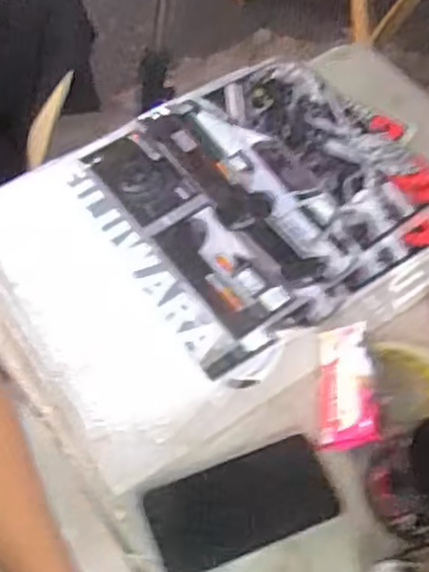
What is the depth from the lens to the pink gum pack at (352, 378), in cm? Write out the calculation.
Edges: (345, 326), (349, 450)
Actual span across the line of sight ≈ 11.4 cm
Apparent span = √((349 − 345)² + (450 − 326)²) = 124 px
Focal length ≈ 710 px
Depth = focal length × actual span ÷ apparent span = 710 × 11.4 ÷ 124 = 65.3 cm
